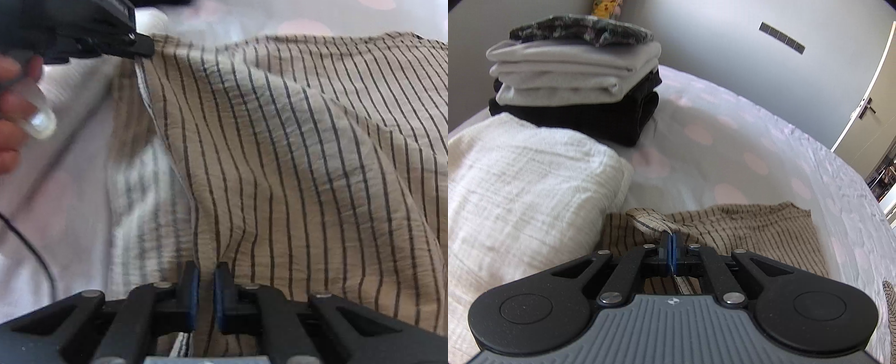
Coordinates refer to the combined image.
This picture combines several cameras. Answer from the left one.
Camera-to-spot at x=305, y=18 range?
37.9 cm.
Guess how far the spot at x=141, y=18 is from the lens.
34.5 cm.
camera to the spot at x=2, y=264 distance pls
22.9 cm.
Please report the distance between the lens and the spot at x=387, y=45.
30.3 cm.
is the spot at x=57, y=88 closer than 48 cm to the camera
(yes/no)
Yes.
